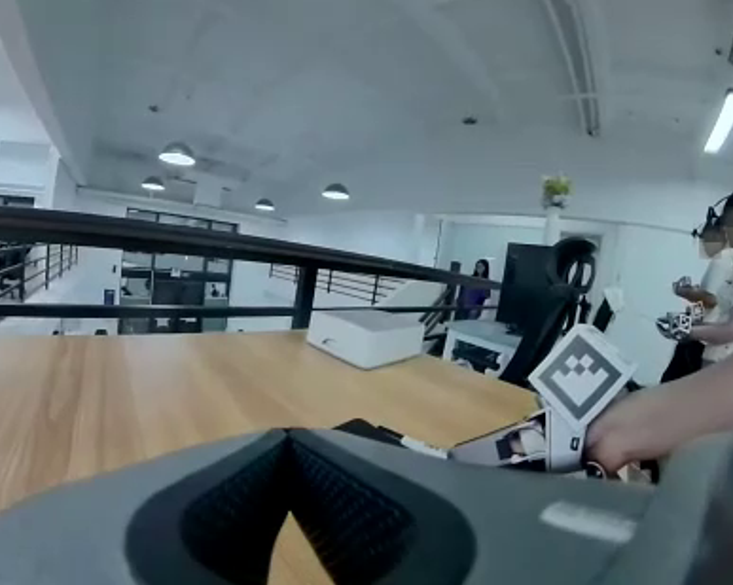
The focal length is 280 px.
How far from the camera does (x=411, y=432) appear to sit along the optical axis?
1.304 feet

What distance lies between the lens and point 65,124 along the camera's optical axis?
1.780 metres

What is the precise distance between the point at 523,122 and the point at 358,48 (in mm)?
2910

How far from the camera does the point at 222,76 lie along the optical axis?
3032mm

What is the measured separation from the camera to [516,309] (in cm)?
165.9

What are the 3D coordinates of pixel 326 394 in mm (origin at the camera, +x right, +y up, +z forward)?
(-61, -171, 460)

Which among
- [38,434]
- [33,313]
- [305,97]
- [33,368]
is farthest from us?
[305,97]

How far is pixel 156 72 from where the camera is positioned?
2.575 m

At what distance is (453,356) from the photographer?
157.2 cm

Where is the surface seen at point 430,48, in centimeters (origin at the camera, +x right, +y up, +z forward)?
(92.3, 280.7, 283.5)

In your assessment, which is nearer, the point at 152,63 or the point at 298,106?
the point at 152,63

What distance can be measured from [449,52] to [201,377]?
4.080m

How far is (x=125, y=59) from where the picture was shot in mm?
2144

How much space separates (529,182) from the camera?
14.411 feet

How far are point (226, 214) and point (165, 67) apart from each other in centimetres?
374.1

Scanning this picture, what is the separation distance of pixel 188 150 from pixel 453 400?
168.80 inches

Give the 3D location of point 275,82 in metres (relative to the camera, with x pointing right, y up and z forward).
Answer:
(-1.116, 3.014, 3.365)

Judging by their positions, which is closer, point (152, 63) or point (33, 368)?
point (33, 368)

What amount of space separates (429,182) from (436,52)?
98.88 inches

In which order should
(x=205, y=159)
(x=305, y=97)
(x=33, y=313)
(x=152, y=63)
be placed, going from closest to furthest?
(x=33, y=313)
(x=152, y=63)
(x=305, y=97)
(x=205, y=159)

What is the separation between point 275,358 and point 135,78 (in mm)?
4707

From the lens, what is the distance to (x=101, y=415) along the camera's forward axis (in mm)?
228
